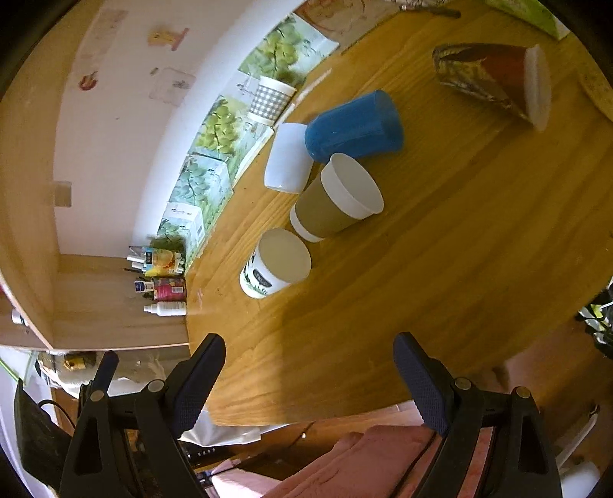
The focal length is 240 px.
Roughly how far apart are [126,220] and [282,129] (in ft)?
1.641

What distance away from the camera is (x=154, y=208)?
0.496 meters

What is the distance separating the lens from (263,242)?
25.5 cm

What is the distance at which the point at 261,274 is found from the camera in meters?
0.261

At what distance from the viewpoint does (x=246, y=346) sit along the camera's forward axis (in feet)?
1.267

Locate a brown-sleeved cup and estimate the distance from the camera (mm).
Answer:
(337, 197), 195 mm

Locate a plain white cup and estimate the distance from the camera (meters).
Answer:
[288, 159], 0.263 meters

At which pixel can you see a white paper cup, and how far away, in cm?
(277, 263), 25.6 cm

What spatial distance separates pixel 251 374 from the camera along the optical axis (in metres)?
0.376

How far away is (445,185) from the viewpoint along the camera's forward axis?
0.183m

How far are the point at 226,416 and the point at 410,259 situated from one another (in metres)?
0.519

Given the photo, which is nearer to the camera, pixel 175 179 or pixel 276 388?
pixel 276 388

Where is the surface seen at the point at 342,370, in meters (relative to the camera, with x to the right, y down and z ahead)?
(0.037, 0.115, 0.253)

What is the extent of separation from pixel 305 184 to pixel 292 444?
5.347ft

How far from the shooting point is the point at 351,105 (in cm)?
19.0

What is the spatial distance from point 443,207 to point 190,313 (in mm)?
636

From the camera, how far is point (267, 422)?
1.138ft

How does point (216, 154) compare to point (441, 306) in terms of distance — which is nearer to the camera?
point (441, 306)

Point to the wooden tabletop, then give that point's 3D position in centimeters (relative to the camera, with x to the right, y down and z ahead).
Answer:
[441, 268], at (11.6, -0.1, 18.7)

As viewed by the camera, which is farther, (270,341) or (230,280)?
(230,280)

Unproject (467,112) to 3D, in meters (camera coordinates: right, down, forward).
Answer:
(0.158, -0.159, 0.158)

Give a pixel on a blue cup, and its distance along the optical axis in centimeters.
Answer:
[354,125], 19.1 centimeters
